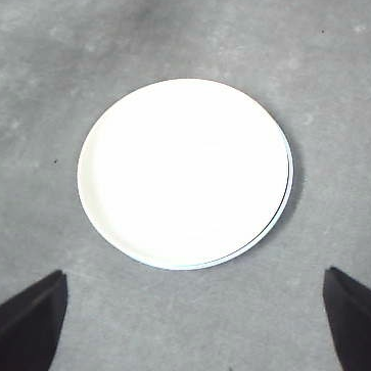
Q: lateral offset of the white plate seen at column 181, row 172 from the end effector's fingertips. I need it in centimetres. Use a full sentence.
Taken left-right from the claw, the white plate seen at column 181, row 172 is located 1.4cm left.
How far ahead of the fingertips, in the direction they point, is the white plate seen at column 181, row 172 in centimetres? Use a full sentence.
The along-axis distance from the fingertips to the white plate seen at column 181, row 172 works out to 33.3cm.
